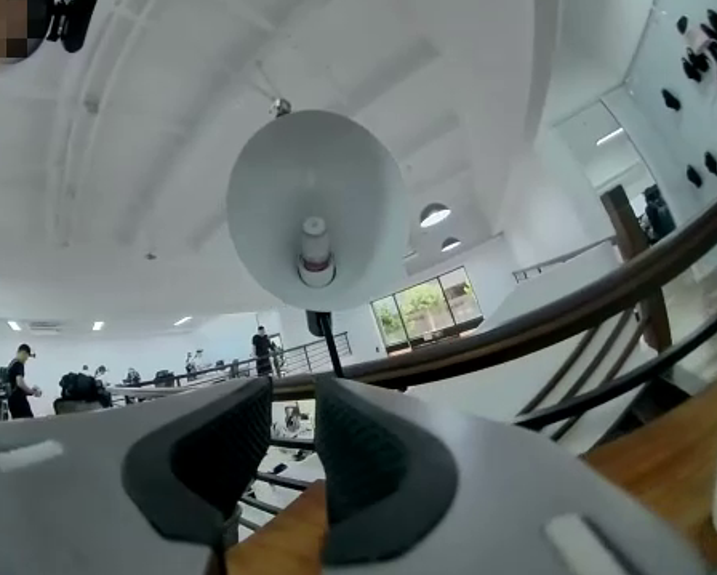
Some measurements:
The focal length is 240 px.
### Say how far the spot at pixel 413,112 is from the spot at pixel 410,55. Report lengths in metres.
roughly 1.02 m

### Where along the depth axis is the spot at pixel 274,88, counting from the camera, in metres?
roughly 2.19 m

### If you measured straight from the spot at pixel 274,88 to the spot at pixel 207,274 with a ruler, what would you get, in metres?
roughly 4.27 m

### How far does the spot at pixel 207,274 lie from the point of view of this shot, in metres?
roughly 4.85 m

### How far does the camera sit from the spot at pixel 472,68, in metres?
roughly 2.56 m

